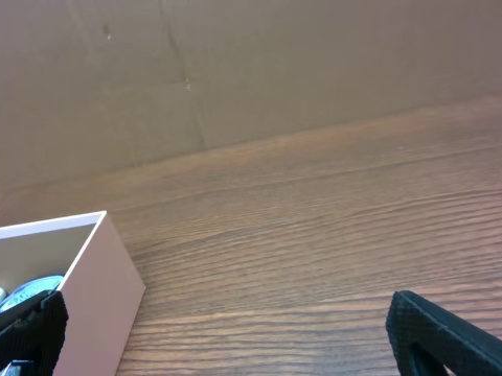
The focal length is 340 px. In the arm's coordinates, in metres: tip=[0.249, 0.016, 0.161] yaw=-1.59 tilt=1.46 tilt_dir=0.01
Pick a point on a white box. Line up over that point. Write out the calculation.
White box: pixel (70, 245)
Where the gripper would land: below the image
Gap right in the image ≈ -0.185 m
Gap up in the image ≈ 0.196 m
Image right, in the arm's axes = (cos(yaw), sin(yaw)) = (cos(-1.59), sin(-1.59)) = (-0.019, -1.000)
Image up, in the arm's axes = (-sin(yaw), cos(yaw)) = (1.000, -0.019)
Move = gap right · image right + gap up · image up = -0.185 · (-0.019, -1.000) + 0.196 · (1.000, -0.019) = (0.200, 0.181) m
New position = tip + move = (0.249, 0.016) + (0.200, 0.181) = (0.449, 0.197) m
Distance to move = √(0.200² + 0.181²) = 0.270 m
Lined up before the move (within 0.02 m)? 0.270 ≥ 0.02, so no
